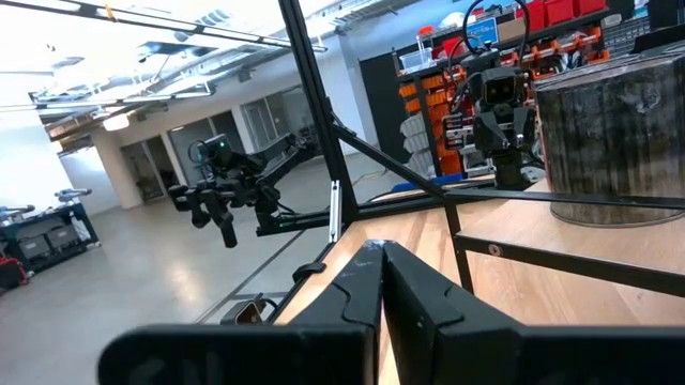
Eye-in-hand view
The scene depth at the spot at pixel [167, 159] is 5.66 m.
The actual distance between the spot at pixel [29, 154] and the spot at pixel [167, 159] is close to 1.79 m.
Straight-line distance, the spot at pixel [151, 305] to the spot at pixel [625, 265]: 3.71 m.
As for the spot at pixel [591, 114] and the spot at pixel [94, 159], the farther away is the spot at pixel [94, 159].
The distance between the lens and the spot at pixel [625, 265] is 0.18 m.
Measured from the camera, the closer of the spot at pixel [151, 305] and the spot at pixel [29, 154] is the spot at pixel [151, 305].
The scene depth at the spot at pixel [6, 48] is 3.50 m.
